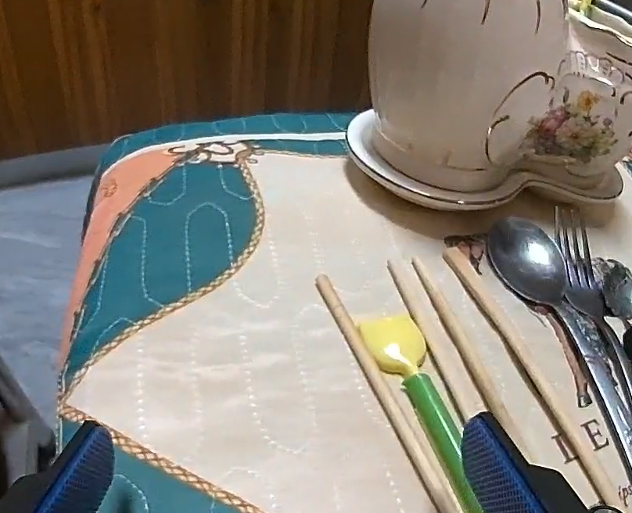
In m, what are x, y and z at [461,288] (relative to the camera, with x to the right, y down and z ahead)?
(0.065, 0.013, 0.209)

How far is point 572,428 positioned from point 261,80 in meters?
1.046

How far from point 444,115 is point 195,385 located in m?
0.151

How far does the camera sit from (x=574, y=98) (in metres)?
0.206

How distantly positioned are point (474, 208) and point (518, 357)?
0.250 feet

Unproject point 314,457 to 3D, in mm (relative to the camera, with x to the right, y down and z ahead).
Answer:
(0, 63, 143)

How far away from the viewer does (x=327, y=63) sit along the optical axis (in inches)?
42.29

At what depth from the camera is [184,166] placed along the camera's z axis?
0.252 meters

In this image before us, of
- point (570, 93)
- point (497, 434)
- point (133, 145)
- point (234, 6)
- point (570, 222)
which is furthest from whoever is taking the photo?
point (234, 6)

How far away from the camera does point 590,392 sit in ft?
0.561

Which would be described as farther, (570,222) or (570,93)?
(570,222)

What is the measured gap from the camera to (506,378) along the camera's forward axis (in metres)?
0.175

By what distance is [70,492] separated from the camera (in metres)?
0.082

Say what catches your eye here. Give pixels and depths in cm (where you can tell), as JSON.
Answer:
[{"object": "cream two-part ceramic utensil holder", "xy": [475, 66], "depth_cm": 17.9}, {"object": "mat", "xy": [209, 371], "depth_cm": 16.2}, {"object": "fork", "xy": [577, 270], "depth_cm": 22.4}, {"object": "steel spoon", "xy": [526, 260], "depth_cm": 21.2}, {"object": "green-handled yellow spatula", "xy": [453, 443]}]

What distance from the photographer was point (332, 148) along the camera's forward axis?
28.4 centimetres

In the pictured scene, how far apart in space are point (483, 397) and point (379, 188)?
129 millimetres

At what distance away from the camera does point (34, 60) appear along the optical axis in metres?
0.865

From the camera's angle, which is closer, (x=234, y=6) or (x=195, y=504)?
(x=195, y=504)
